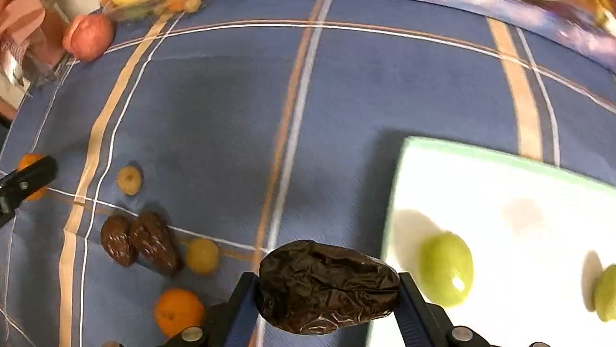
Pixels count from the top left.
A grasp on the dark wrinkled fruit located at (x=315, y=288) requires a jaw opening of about 33 mm.
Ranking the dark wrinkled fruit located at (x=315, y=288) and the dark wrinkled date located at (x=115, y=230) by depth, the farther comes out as the dark wrinkled date.
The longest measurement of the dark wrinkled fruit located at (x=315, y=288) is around 50 mm.
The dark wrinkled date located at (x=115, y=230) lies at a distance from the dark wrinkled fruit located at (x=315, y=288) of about 197 mm.
